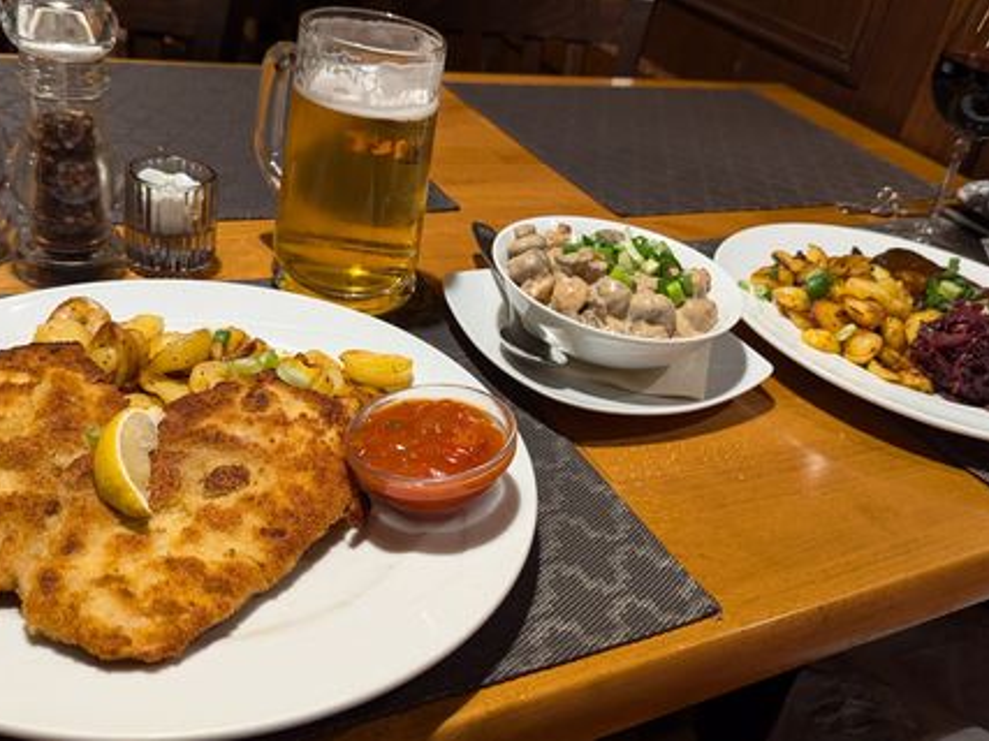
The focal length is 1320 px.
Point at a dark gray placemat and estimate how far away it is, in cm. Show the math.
Location: (684, 149)
Endpoints: (452, 89), (929, 191)
Size in pixels = sqrt((929 - 452)**2 + (191 - 89)**2) = 488 px
Physical size ~ 41.2 cm
Distance = focal length * physical size / size in pixels = 1320 * 41.2 / 488 = 111.4 cm
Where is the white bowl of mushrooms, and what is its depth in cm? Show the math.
Location: (614, 290)
Endpoints: (494, 258), (735, 323)
Size in pixels = sqrt((735 - 494)**2 + (323 - 258)**2) = 250 px
Physical size ~ 13.1 cm
Distance = focal length * physical size / size in pixels = 1320 * 13.1 / 250 = 69.2 cm
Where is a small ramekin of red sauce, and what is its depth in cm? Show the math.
Location: (431, 448)
Endpoints: (346, 459), (517, 434)
Size in pixels = sqrt((517 - 346)**2 + (459 - 434)**2) = 173 px
Physical size ~ 7.5 cm
Distance = focal length * physical size / size in pixels = 1320 * 7.5 / 173 = 57.2 cm
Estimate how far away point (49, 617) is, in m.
0.477
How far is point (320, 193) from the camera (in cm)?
70.7
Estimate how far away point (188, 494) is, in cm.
53.3
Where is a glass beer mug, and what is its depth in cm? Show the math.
Location: (350, 153)
Endpoints: (343, 304), (355, 10)
Size in pixels = sqrt((355 - 343)**2 + (304 - 10)**2) = 294 px
Physical size ~ 15.7 cm
Distance = focal length * physical size / size in pixels = 1320 * 15.7 / 294 = 70.5 cm
